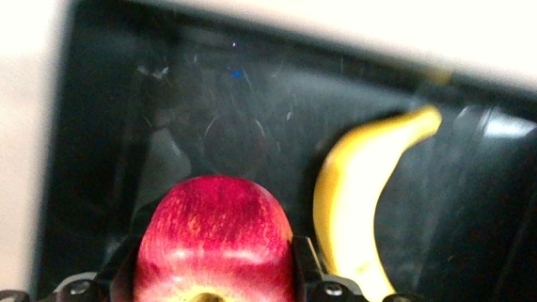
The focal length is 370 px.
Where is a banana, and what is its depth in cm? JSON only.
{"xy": [358, 167], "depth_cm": 23.2}
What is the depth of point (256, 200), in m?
0.151
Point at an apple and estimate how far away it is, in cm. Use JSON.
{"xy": [213, 282], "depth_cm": 12.6}
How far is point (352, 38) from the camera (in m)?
0.242
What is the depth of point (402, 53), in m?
0.244
